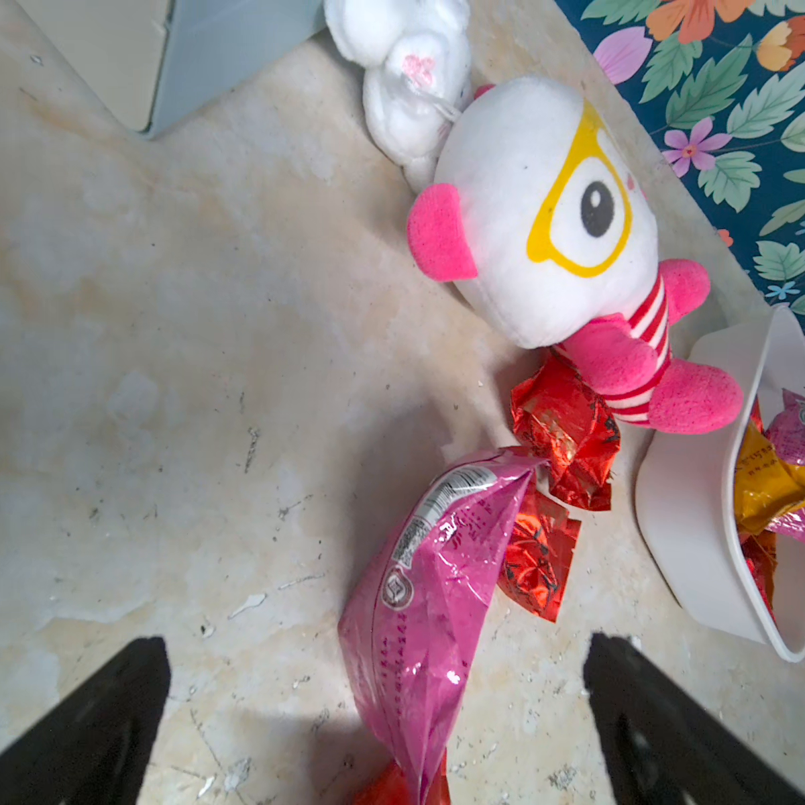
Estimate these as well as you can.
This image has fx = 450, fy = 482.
- Express the plush doll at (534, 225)'s location in a fingertip-centered frame whose axes match the camera (x right, y down, z forward). Units: inches.
= (2.3, -4.6, 3.2)
- Write the position of the red sachet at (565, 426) relative to the camera as x, y, z, in inches, using the axes x right, y down, z forward.
= (3.8, 0.4, 9.5)
